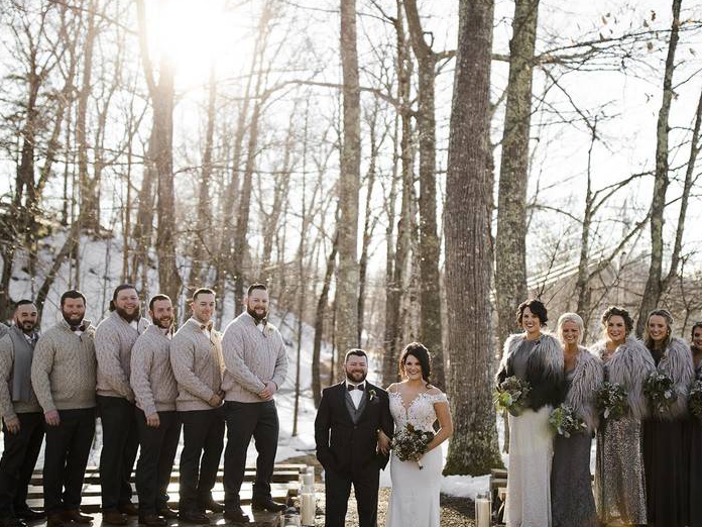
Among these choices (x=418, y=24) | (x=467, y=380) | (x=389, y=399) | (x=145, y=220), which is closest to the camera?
(x=389, y=399)

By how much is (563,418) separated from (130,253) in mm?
21150

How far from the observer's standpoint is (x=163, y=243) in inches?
575

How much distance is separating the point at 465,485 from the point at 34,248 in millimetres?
14276

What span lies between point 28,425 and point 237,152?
19923 mm

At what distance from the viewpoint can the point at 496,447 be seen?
10444mm

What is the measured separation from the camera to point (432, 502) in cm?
652

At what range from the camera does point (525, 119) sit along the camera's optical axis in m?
11.6

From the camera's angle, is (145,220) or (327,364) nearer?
(145,220)

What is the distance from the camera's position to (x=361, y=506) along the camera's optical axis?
6.81m

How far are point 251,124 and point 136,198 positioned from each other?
4.72 m

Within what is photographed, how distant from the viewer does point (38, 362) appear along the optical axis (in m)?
6.92

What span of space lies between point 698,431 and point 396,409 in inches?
118

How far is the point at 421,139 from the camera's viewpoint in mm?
14982

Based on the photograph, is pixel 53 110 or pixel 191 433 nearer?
pixel 191 433

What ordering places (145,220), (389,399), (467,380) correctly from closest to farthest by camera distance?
(389,399), (467,380), (145,220)

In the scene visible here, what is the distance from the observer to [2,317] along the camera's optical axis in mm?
19306

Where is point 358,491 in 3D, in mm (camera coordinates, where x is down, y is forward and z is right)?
(2065, 6768, 71)

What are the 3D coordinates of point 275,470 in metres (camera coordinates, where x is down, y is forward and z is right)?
(2.77, 10.00, -1.00)

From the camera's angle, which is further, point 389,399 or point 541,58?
point 541,58

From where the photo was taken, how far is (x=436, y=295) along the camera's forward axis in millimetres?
13941

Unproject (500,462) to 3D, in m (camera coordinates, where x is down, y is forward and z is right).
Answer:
(2.80, 10.37, 2.11)

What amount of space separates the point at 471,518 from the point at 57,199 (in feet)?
55.0
